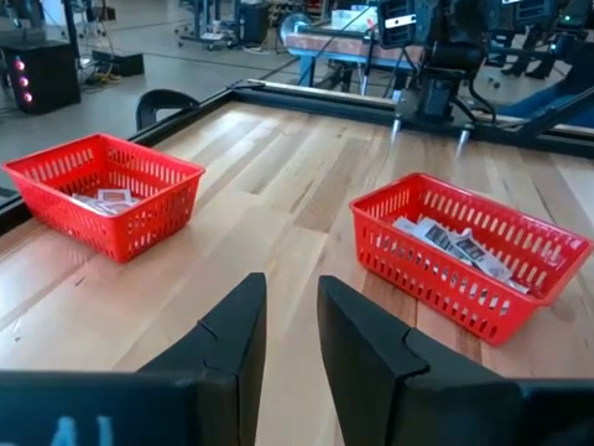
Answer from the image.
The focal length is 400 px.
Comparing how far the surface at (270, 262) and the surface at (536, 120) are from the camera, the farther is the surface at (536, 120).
Between the surface at (258, 53) and the surface at (270, 262), the distance is 180.6 inches.
The distance of the surface at (63, 84) from the surface at (26, 114) is about 15.3 inches.
The segment joining the surface at (460, 299) and the surface at (441, 148) has a length of 15.9 inches.
Relative to the camera, the surface at (441, 148) sits at a depth of 25.3 inches.
